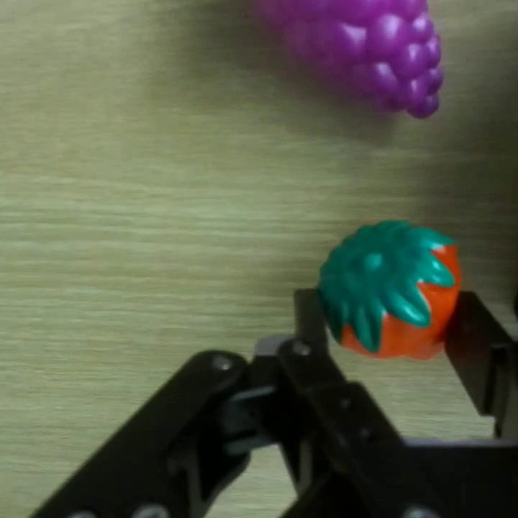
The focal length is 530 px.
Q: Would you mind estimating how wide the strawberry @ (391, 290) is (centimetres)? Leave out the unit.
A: 4.2
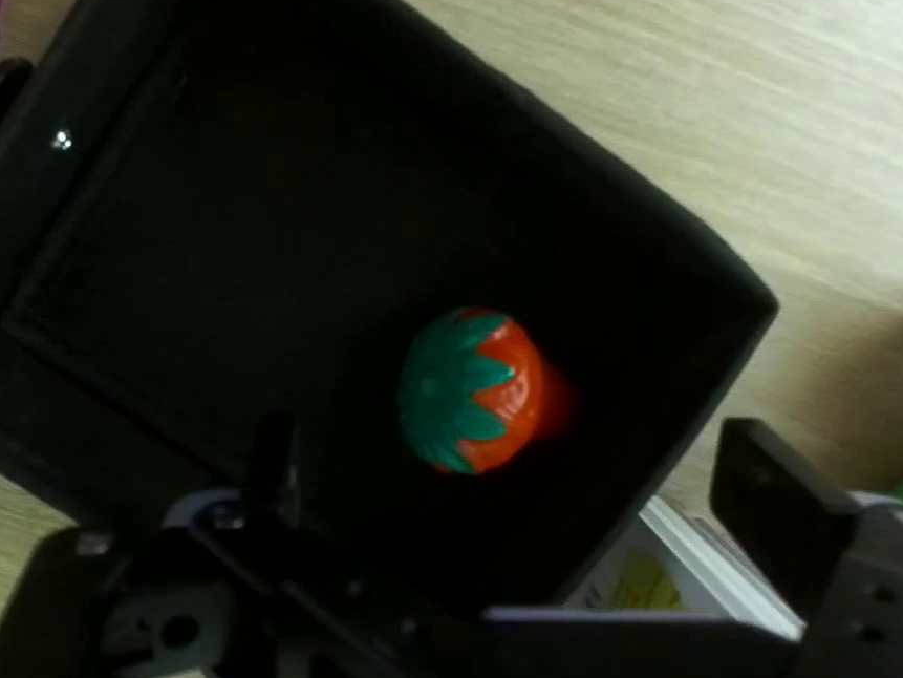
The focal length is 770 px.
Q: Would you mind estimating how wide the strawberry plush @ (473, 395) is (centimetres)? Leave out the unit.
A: 4.5
